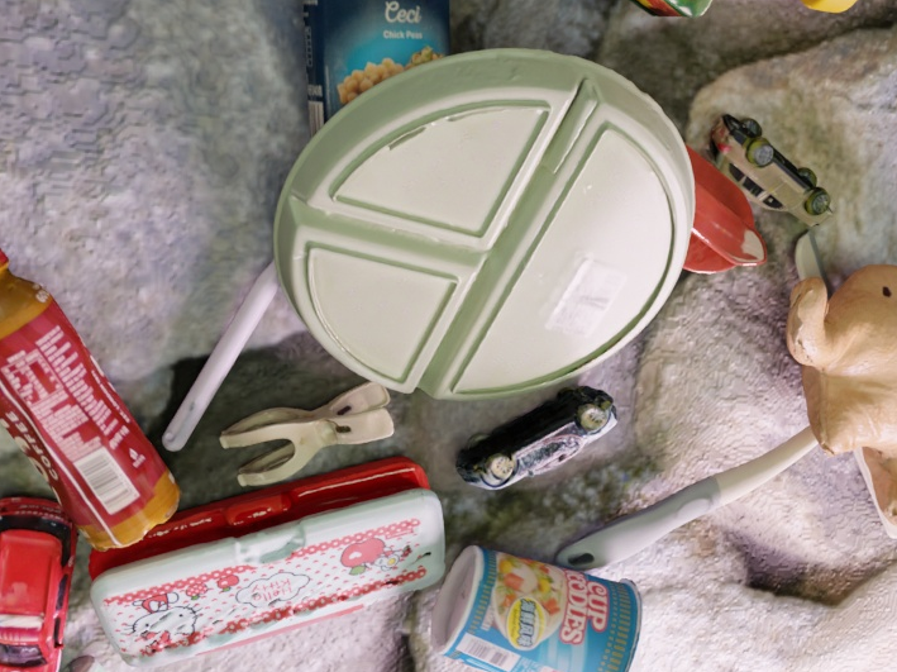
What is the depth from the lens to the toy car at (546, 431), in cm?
71.4
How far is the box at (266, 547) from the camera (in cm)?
67.8
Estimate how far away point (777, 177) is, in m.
0.69
